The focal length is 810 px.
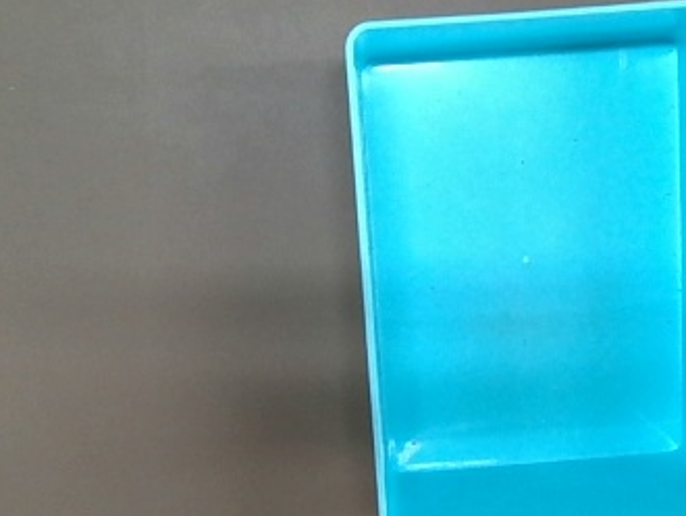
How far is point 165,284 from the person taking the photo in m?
0.57

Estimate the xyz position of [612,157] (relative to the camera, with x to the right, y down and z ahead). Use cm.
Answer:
(18.8, -7.1, 56.1)

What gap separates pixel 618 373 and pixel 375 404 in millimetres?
204

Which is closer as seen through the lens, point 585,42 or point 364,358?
point 585,42

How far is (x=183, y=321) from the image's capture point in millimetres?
578

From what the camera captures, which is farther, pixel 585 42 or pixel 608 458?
pixel 608 458

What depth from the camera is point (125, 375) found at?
1.912 ft

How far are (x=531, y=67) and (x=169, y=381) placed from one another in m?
0.34

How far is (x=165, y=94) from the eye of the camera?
556mm

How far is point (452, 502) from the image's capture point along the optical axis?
54.5 cm

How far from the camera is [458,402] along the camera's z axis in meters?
0.58

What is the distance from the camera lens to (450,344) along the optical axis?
580 millimetres

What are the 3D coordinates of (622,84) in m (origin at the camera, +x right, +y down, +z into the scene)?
(0.193, -0.120, 0.554)

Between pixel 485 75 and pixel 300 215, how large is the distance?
0.16m

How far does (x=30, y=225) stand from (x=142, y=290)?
91 millimetres

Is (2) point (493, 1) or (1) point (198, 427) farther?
(1) point (198, 427)

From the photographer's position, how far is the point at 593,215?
0.57m

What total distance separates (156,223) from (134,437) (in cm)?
15.9

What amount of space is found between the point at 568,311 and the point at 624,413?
3.47 inches

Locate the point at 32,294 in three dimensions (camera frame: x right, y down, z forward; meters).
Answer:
(-0.222, 0.026, 0.574)

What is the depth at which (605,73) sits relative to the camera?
21.79 inches
